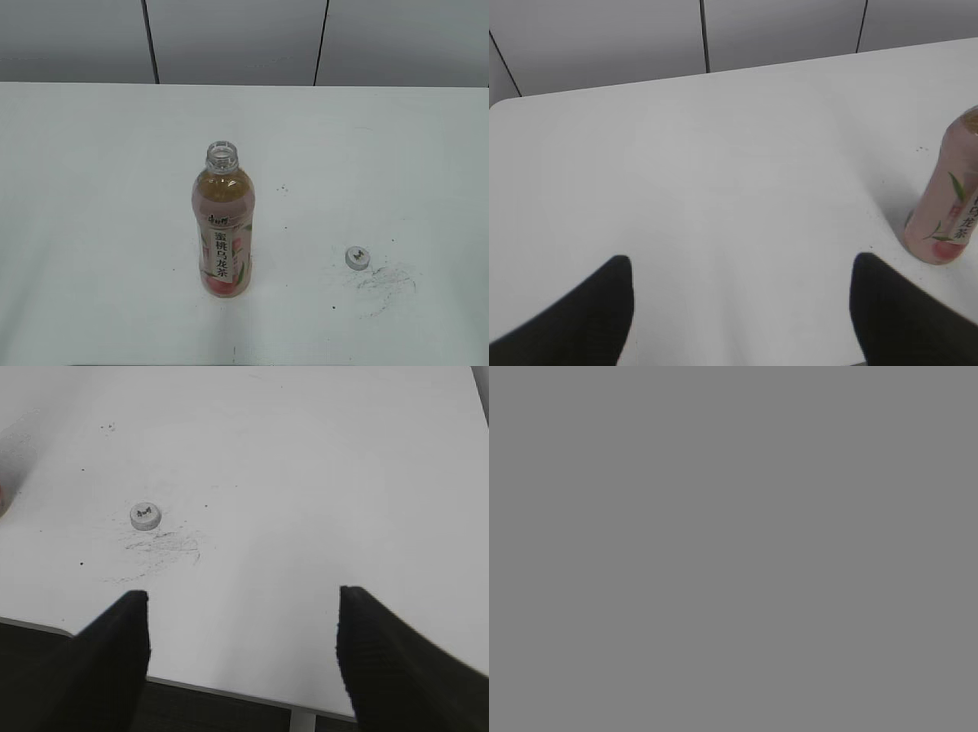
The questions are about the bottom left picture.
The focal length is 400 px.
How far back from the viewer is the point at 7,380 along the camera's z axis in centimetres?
53.7

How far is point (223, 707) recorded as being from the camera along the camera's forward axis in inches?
49.44

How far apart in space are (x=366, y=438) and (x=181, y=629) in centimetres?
34.8

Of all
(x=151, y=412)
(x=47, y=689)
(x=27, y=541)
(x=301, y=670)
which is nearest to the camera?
(x=47, y=689)

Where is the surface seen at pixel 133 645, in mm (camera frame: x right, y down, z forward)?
(-28, 24, 103)

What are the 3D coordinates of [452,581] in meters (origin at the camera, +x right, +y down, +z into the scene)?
(0.214, 0.034, 0.414)

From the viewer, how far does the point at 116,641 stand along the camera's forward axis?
9.2 cm

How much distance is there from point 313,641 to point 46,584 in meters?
0.254

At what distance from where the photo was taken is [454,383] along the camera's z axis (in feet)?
1.999

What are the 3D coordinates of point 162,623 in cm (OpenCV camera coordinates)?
(-7.5, 6.8, 36.9)

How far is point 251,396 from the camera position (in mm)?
557

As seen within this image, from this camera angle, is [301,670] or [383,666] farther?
[301,670]

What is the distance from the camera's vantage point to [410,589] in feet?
1.329

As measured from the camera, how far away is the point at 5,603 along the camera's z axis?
36.8 centimetres

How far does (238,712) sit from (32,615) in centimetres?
100.5

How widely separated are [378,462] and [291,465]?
0.111 m

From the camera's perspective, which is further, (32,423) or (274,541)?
(32,423)

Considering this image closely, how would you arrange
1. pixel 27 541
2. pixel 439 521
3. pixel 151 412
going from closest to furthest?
1. pixel 27 541
2. pixel 439 521
3. pixel 151 412

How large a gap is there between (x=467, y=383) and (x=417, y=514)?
0.303 m

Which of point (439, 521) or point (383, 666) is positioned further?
point (439, 521)

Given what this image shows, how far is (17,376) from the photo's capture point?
1.779ft

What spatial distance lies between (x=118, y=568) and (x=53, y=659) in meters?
0.324

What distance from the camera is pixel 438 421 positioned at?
1.821 ft
